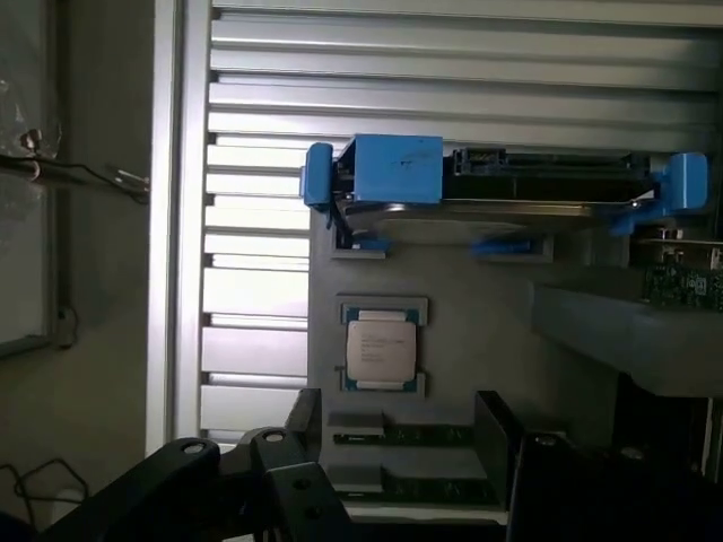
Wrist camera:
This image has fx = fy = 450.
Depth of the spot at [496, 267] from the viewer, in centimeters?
28.3 centimeters
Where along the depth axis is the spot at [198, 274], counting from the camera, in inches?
11.6 inches
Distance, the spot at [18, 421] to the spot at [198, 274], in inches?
48.4 inches
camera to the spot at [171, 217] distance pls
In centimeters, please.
29.3 centimeters
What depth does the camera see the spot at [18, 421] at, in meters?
1.154 meters
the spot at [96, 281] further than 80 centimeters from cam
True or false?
true
